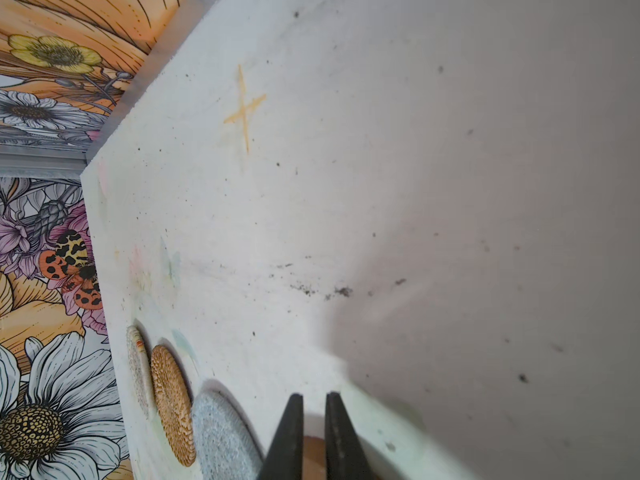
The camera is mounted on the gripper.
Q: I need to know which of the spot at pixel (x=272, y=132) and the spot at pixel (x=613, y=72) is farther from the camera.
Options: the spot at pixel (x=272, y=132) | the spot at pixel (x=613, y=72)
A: the spot at pixel (x=272, y=132)
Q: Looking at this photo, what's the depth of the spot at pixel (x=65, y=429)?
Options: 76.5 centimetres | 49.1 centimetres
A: 49.1 centimetres
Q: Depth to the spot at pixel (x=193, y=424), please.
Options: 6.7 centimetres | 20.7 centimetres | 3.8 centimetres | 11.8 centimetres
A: 20.7 centimetres
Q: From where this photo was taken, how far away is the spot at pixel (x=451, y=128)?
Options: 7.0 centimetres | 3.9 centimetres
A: 7.0 centimetres
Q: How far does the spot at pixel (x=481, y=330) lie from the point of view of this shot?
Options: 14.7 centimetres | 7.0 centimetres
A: 7.0 centimetres
